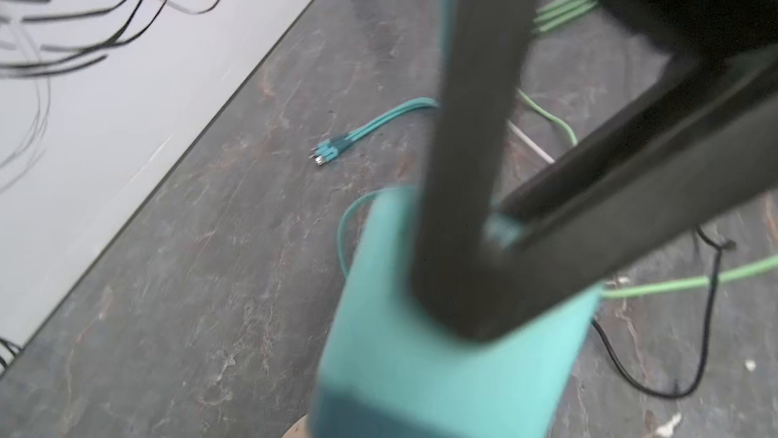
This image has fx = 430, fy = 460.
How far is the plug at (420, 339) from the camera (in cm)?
7.0
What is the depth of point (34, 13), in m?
0.393
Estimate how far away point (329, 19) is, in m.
0.551
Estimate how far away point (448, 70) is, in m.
0.053
